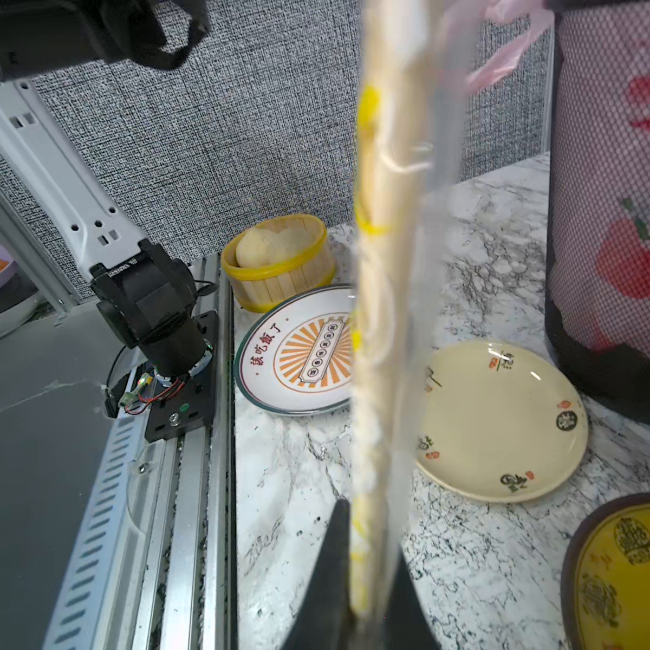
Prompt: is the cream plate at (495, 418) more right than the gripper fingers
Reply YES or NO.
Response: YES

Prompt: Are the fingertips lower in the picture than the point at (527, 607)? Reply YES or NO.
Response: NO

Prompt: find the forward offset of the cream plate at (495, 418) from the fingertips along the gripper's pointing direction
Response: ~18.7 cm

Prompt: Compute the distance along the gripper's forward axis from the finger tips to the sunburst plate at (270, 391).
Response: ~25.7 cm

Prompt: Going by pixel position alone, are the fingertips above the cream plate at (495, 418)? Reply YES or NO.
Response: NO

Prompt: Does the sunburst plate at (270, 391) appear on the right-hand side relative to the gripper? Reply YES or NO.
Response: NO

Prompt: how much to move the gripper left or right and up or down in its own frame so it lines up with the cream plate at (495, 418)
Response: 11.6 cm right and 13.1 cm down

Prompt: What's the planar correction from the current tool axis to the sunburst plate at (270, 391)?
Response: 10.2 cm left and 15.9 cm down

